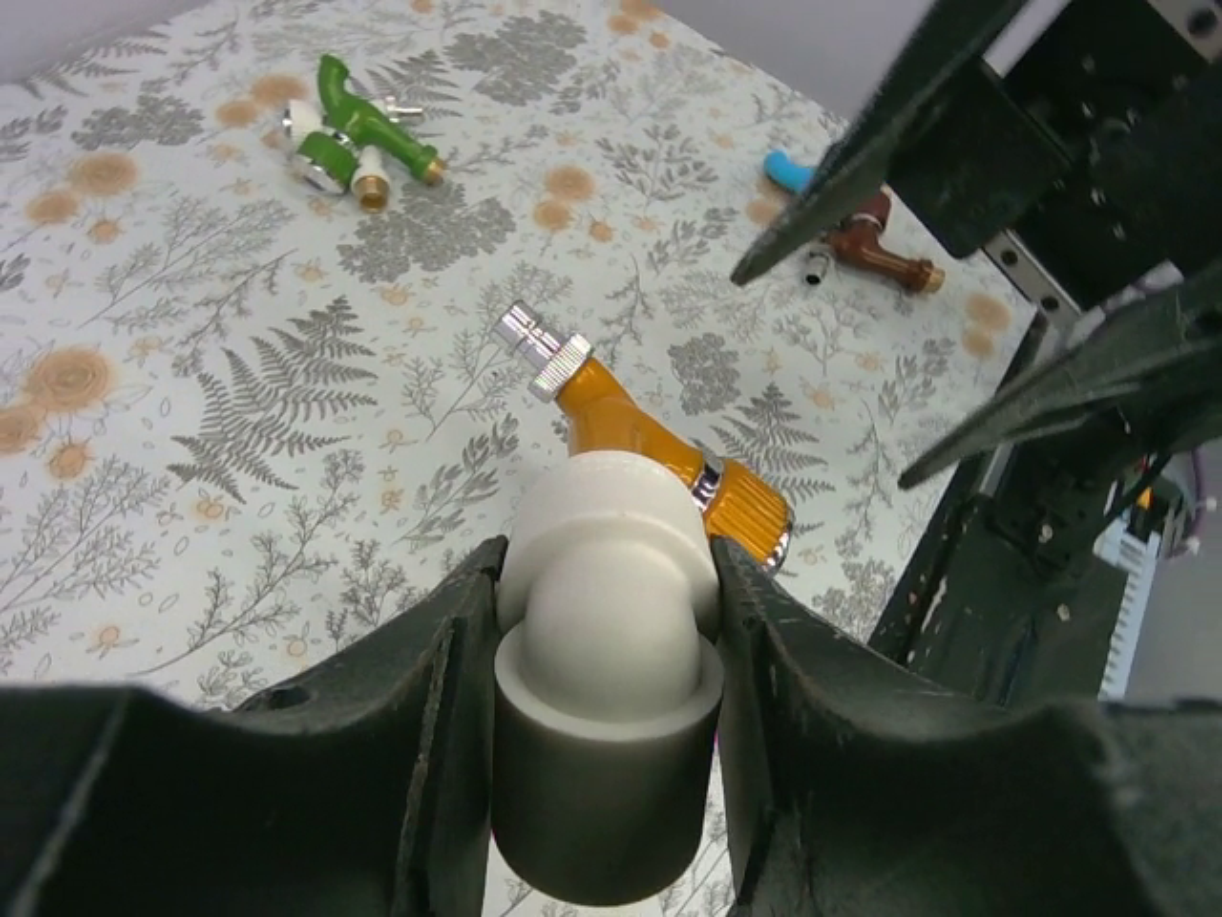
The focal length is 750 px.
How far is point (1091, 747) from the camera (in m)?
0.037
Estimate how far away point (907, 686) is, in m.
0.078
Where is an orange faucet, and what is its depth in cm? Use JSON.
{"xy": [745, 511], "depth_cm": 20.5}
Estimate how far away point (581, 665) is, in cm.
10.1
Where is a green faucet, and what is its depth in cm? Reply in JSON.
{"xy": [354, 123], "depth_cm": 51.9}
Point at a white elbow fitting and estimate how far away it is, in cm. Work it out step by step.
Position in the image: (608, 667)
Edges: (495, 676), (722, 680)
Size in pixels = sqrt((722 - 495)^2 + (680 - 676)^2) = 227 px
True size ≈ 3.3 cm
Distance = focal length * true size / size in pixels = 750 * 3.3 / 227 = 10.9 cm
